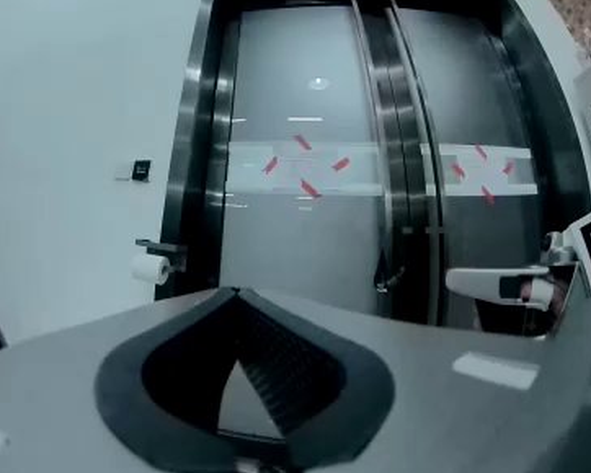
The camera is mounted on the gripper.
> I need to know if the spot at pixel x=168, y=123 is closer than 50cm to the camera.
No.
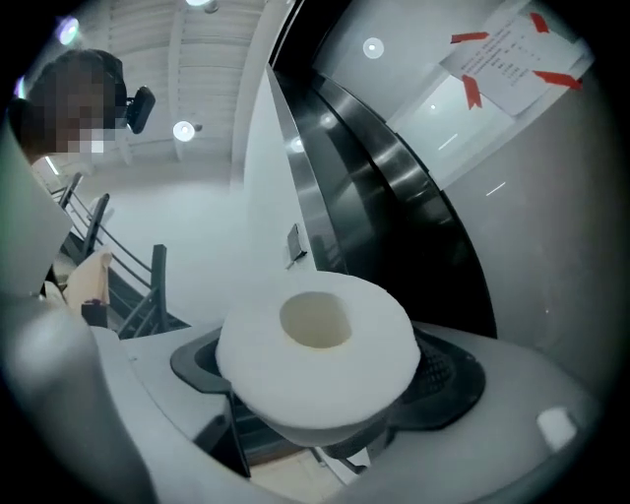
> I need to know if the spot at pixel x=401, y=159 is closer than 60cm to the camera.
Yes.
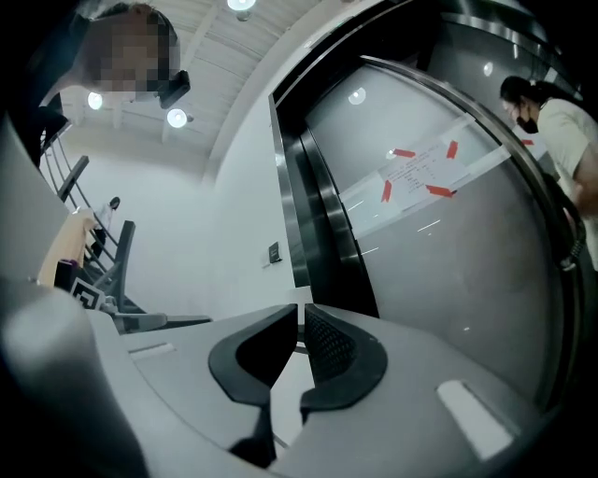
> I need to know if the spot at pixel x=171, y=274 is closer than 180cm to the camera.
No.
